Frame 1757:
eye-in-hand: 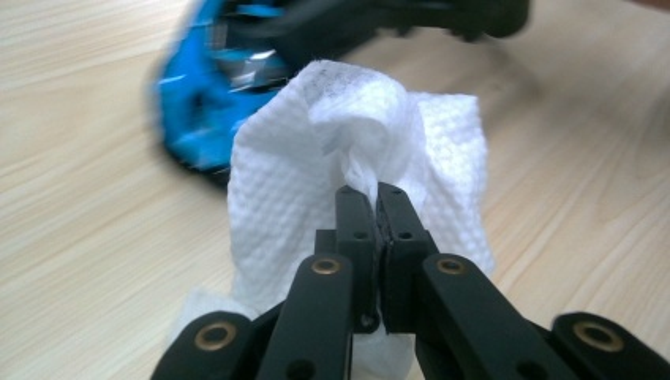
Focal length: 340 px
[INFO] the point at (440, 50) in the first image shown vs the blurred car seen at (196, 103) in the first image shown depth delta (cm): 6.6
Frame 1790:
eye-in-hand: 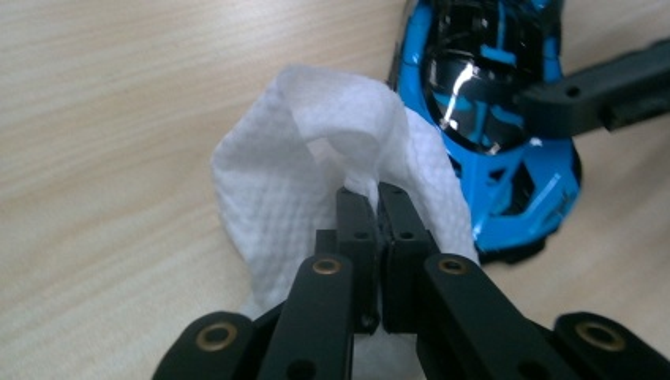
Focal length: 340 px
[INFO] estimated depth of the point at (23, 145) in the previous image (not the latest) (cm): 13.0
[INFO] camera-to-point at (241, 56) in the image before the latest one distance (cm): 13.4
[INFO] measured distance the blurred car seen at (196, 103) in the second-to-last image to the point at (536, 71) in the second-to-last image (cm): 18.7
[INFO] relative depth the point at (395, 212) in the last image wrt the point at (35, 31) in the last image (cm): -5.9
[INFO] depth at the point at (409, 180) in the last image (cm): 8.9
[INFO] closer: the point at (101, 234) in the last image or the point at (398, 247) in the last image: point at (398, 247) in the last image
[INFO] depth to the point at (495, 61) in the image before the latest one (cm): 19.7
